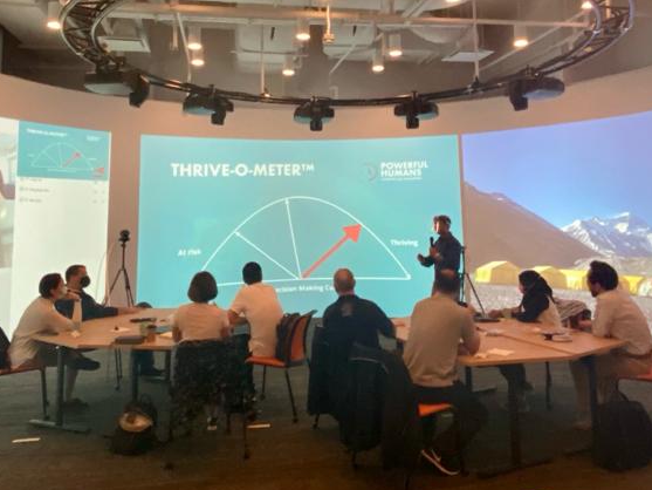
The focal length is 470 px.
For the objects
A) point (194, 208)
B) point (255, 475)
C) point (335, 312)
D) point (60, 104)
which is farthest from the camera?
point (194, 208)

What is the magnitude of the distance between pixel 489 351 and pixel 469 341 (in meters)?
0.38

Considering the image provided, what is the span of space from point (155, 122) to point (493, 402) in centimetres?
585

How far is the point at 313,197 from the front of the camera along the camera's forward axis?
7.82 metres

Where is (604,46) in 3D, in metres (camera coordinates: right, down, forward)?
(2.74, -1.98, 5.09)

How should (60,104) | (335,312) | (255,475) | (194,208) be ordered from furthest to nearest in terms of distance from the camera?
(194,208) → (60,104) → (335,312) → (255,475)

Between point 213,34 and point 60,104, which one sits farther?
point 213,34

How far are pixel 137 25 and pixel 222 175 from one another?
2.48 m

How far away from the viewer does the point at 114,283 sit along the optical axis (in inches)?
243

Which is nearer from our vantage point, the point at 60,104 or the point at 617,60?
the point at 60,104

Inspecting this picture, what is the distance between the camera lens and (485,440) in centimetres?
395

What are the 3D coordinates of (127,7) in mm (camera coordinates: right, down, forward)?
(-2181, -2569, 4882)

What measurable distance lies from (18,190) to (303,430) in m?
4.69

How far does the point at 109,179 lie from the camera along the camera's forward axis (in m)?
6.50

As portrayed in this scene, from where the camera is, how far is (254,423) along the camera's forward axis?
413 centimetres

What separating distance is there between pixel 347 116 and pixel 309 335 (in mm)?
3731

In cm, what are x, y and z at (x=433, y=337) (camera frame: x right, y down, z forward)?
(70, 62, 323)

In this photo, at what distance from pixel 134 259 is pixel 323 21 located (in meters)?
4.22

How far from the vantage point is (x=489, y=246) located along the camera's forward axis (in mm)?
8010

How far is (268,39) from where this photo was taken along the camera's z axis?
699cm

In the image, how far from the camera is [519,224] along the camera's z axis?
786 cm

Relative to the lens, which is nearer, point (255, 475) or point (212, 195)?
point (255, 475)

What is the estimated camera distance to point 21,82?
5619 mm
